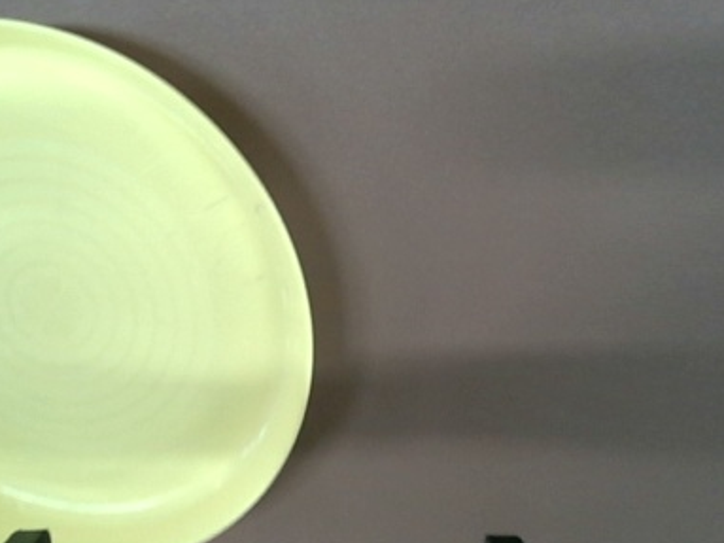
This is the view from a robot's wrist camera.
### What's the depth of the surface at (195, 235) in this frame?
(A) 47.3 centimetres
(B) 22.2 centimetres
(B) 22.2 centimetres

### Which is further off, the yellow plate near (25, 288) or the surface at (607, 14)?
(A) the surface at (607, 14)
(B) the yellow plate near (25, 288)
(B) the yellow plate near (25, 288)

### How far apart are the surface at (607, 14) and the yellow plate near (25, 288) in real space, point to point?
(A) 11.0 centimetres
(B) 19.4 centimetres
(C) 6.2 centimetres
(B) 19.4 centimetres

### Estimate the distance between the camera and the surface at (484, 430).
(A) 23.8 centimetres
(B) 45.2 centimetres
(A) 23.8 centimetres

### i need the depth for the surface at (467, 333)
(A) 44.5 centimetres
(B) 22.8 centimetres
(C) 87.0 centimetres
(D) 11.6 centimetres
(B) 22.8 centimetres

### Estimate how far the surface at (333, 383) lies from the surface at (486, 485) in the physical scene.
(A) 3.2 centimetres
(B) 6.2 centimetres
(B) 6.2 centimetres

### Can you tell how far the surface at (333, 383) is from the camera?
(A) 23.8 centimetres
(B) 38.7 centimetres
(C) 14.6 centimetres
(D) 63.0 centimetres
(A) 23.8 centimetres

